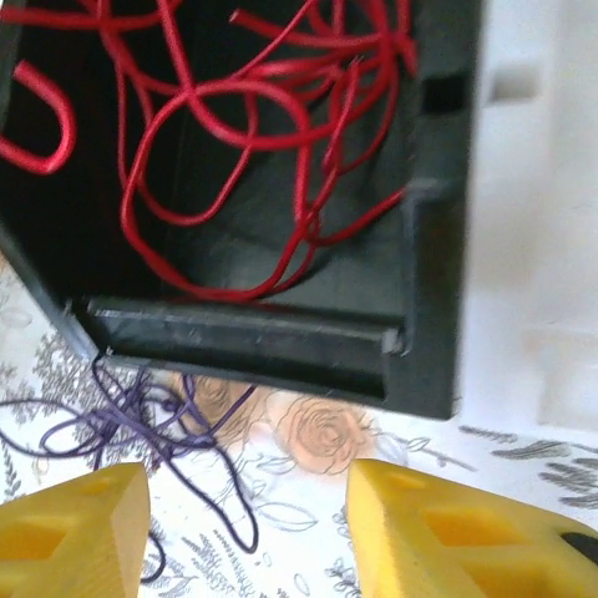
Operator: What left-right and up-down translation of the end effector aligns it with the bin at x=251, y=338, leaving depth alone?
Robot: Right by 0.2 centimetres, then up by 0.9 centimetres.
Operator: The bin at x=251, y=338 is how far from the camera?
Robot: 12.6 centimetres.
